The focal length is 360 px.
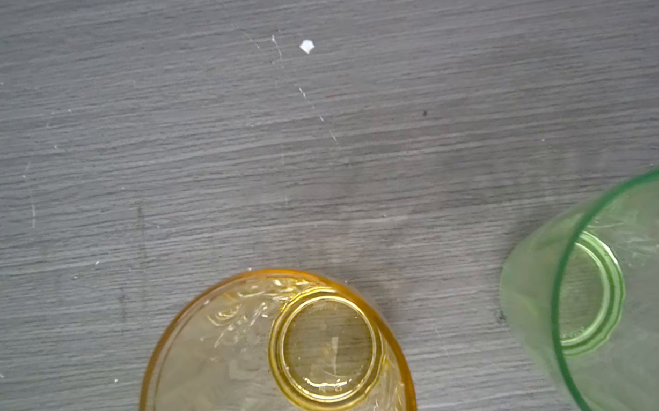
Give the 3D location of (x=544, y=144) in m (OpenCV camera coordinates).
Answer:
(0.118, -0.031, 0.186)

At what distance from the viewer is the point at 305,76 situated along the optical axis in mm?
216

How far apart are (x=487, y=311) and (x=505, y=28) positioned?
0.485 ft

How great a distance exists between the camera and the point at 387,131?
0.203 m

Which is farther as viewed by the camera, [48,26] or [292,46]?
[48,26]

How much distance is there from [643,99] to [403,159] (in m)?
0.135

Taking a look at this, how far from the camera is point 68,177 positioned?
23.3cm

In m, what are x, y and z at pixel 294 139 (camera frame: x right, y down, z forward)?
(-0.018, -0.033, 0.212)

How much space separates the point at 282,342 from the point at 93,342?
10.9 centimetres

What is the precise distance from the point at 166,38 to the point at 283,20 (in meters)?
0.068

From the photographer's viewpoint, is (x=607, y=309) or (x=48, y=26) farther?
(x=48, y=26)

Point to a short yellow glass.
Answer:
(246, 394)

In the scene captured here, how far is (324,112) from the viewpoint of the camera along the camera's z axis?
0.211 m

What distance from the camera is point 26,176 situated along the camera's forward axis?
0.238 m

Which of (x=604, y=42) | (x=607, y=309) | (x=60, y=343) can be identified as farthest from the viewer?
(x=60, y=343)

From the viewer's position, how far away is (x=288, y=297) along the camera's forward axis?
0.640ft

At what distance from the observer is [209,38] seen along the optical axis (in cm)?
22.9

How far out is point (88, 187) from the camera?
0.755 ft
